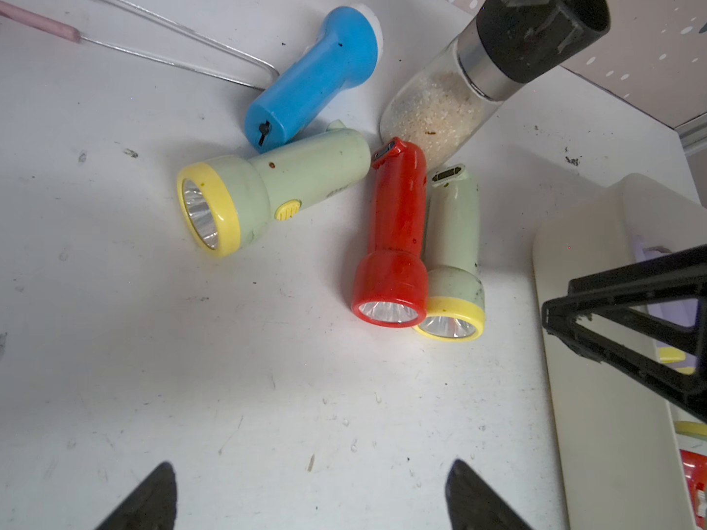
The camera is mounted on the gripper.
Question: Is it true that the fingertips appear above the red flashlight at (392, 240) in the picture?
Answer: No.

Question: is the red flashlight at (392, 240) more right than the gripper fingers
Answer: yes

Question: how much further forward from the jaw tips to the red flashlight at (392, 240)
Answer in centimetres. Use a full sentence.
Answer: Moving straight along its axis, the tool tip reaches the level of the red flashlight at (392, 240) after 13.1 centimetres.

